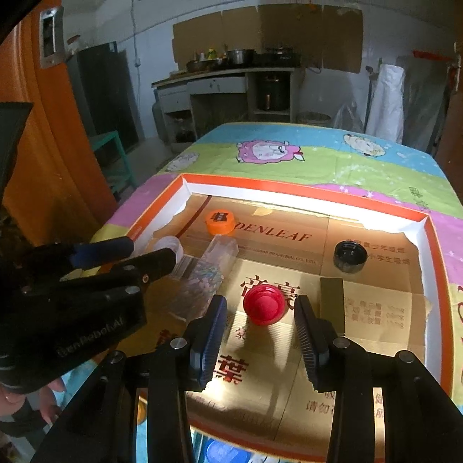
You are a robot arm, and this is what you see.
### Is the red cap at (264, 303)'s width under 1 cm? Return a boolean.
false

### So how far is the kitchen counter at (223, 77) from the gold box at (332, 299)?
171.7 cm

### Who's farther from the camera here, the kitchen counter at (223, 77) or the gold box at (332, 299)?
the kitchen counter

